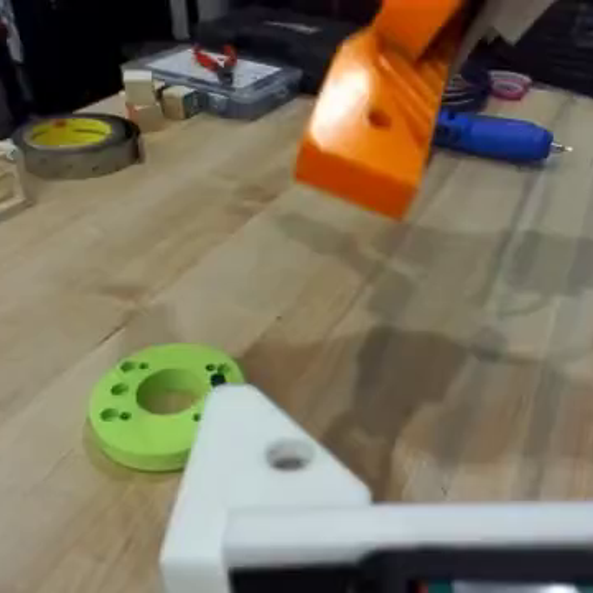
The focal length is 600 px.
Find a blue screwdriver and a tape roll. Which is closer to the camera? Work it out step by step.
Blue screwdriver: at (501, 139), depth ≈ 66.6 cm
Tape roll: at (84, 145), depth ≈ 58.1 cm
Compare the depths: 58.1 < 66.6
Answer: tape roll
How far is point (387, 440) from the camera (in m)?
0.357
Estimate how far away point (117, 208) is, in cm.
54.9
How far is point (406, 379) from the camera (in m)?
0.400
